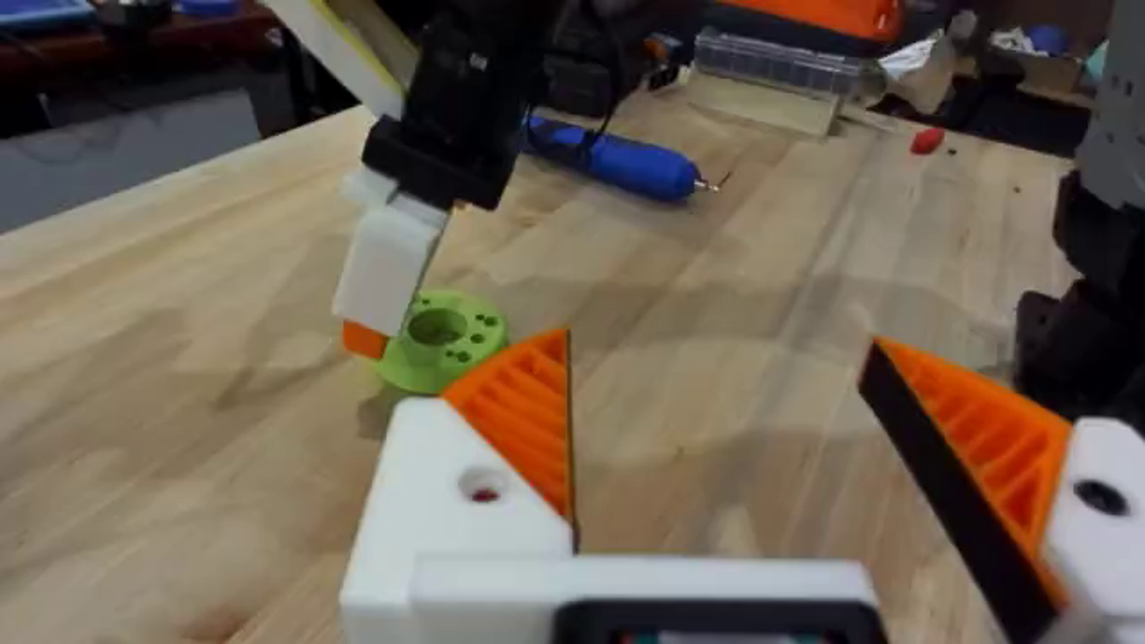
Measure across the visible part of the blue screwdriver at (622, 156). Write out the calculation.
True size ≈ 4.3 cm
Endpoints: (614, 183), (628, 139)
Size in the image = √((628 − 614)² + (183 − 139)²) = 46 px
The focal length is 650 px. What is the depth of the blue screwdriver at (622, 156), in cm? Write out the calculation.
Depth = focal length × true size / size in the image = 650 × 4.3 / 46 = 60.8 cm
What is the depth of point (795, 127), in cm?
81.0
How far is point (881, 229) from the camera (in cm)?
61.6
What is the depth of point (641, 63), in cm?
86.8
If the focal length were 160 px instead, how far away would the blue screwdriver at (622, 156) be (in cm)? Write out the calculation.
Depth = focal length × true size / size in the image = 160 × 4.3 / 46 = 15.0 cm
